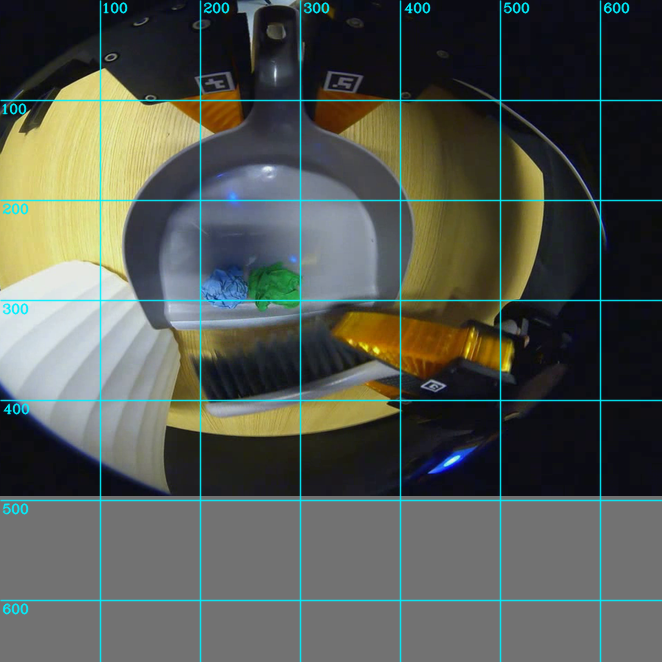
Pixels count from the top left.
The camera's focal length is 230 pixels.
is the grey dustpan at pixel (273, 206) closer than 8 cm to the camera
no
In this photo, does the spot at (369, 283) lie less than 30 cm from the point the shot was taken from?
yes
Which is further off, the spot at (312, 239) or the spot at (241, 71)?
the spot at (312, 239)
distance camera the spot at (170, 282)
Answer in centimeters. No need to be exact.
14 cm
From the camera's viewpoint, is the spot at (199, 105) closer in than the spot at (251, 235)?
yes
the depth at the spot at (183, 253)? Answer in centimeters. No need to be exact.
14 cm
